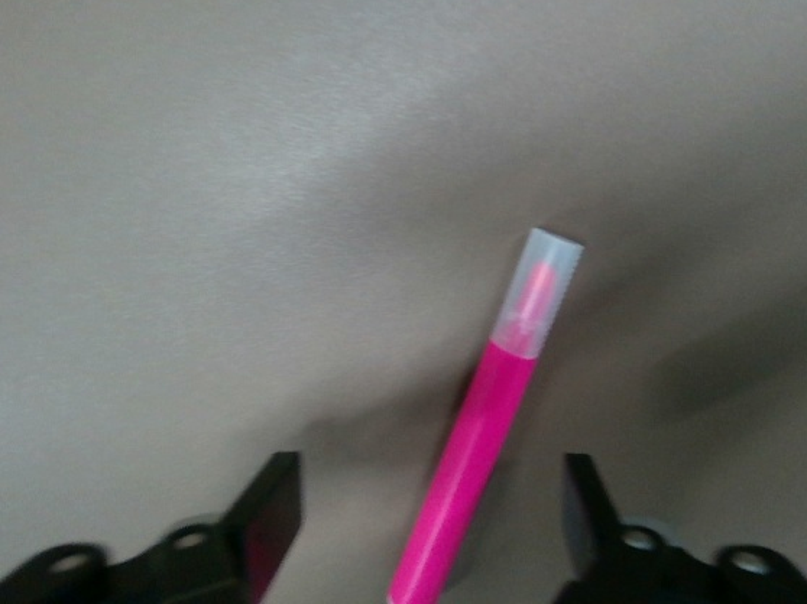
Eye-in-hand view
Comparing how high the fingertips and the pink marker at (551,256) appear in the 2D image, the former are lower.
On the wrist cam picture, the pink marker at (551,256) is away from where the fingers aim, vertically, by 65 mm up.
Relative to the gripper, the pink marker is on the right.
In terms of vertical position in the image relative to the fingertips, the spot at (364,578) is further down.
